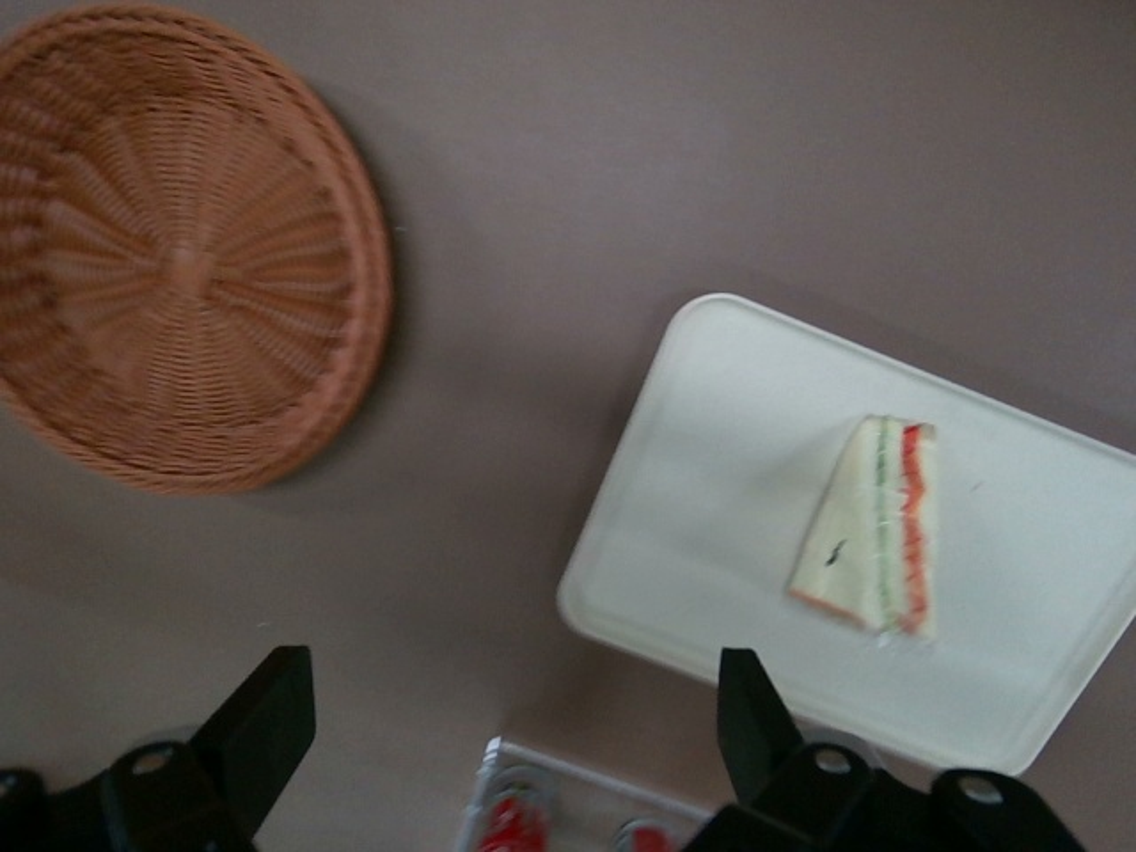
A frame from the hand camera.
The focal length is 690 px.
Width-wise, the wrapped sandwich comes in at 76 mm.
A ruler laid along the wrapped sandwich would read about 138 mm.
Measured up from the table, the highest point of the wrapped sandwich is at 75 mm.
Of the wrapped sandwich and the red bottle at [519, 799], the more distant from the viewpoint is the red bottle.
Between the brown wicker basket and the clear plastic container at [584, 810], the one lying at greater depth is the clear plastic container.
